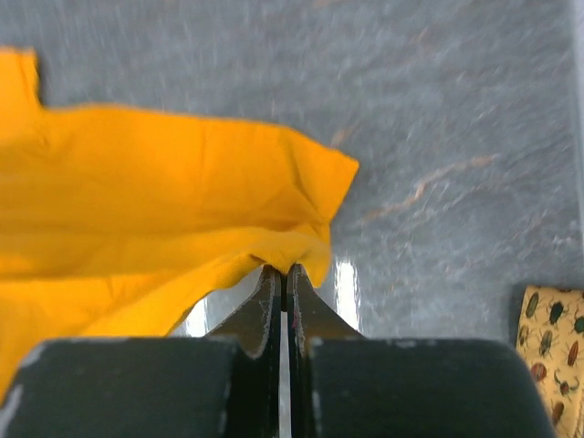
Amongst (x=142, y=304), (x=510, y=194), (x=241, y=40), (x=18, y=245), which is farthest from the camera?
(x=241, y=40)

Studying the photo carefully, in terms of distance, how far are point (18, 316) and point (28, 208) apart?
0.329 ft

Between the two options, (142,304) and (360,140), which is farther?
(360,140)

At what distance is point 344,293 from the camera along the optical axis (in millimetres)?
415

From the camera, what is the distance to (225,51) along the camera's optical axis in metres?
0.44

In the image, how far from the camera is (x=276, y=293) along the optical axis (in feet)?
0.35

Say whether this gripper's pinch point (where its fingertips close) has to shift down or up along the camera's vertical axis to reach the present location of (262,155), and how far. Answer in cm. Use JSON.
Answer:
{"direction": "up", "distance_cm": 8.7}

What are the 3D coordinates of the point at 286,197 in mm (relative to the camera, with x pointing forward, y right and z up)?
(396, -4, 25)

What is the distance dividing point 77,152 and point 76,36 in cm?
20.6

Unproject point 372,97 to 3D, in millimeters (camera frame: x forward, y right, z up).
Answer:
(423, 98, 146)

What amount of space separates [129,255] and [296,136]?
220 mm

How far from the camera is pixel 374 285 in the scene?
1.356 ft

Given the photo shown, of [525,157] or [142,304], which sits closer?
[142,304]

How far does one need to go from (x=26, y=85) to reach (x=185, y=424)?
1.853 feet

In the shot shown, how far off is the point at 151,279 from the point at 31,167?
17.9 centimetres

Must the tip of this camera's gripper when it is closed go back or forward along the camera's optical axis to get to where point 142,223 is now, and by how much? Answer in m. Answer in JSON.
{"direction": "forward", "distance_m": 0.183}

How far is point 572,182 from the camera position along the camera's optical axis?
40.3 cm

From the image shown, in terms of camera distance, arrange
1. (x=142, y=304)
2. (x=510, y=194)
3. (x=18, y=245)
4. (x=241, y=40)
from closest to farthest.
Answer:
(x=142, y=304), (x=18, y=245), (x=510, y=194), (x=241, y=40)

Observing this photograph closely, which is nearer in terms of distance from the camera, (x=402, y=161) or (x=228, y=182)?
(x=228, y=182)

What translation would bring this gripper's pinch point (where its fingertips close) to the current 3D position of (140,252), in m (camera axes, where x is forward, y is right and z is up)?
(0.167, -0.131, -0.008)

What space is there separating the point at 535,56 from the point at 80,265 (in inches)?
21.10

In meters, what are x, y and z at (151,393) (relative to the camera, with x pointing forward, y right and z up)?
(0.031, -0.012, -0.015)

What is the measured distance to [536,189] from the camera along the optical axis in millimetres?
405

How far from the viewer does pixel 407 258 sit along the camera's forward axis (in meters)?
0.41

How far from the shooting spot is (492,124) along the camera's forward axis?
1.351 ft

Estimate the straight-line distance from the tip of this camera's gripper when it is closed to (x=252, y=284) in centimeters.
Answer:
27.9

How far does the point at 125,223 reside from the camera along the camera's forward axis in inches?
13.02
